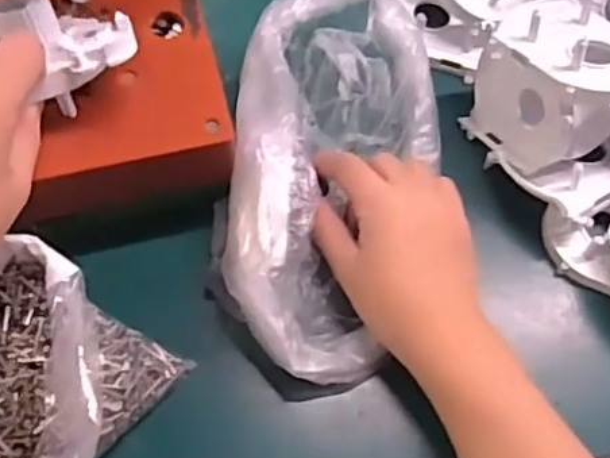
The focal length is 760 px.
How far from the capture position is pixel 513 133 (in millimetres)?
429

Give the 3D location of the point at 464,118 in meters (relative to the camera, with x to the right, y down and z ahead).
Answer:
(0.098, -0.069, 0.459)

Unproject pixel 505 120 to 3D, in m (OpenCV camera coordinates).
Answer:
(0.116, -0.063, 0.433)

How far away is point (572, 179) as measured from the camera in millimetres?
410

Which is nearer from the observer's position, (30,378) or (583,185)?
(30,378)

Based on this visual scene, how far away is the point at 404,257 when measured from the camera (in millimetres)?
374

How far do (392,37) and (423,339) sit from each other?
179 mm

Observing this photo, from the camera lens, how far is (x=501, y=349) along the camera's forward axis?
36.6cm

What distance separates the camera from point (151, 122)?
0.372 m

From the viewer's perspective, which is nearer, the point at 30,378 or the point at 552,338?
the point at 30,378

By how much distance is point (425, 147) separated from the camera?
435mm

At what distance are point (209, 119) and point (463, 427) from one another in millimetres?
192

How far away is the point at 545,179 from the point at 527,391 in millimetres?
124

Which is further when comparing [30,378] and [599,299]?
[599,299]

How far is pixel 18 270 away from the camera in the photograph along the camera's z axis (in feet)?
1.213

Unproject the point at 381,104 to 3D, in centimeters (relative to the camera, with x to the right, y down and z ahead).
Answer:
(4.4, -7.2, 43.1)

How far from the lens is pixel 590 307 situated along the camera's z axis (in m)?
0.429

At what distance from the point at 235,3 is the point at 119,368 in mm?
273

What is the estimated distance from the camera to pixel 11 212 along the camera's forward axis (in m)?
0.313

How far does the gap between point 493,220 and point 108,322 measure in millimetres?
230

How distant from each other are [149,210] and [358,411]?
0.522 ft
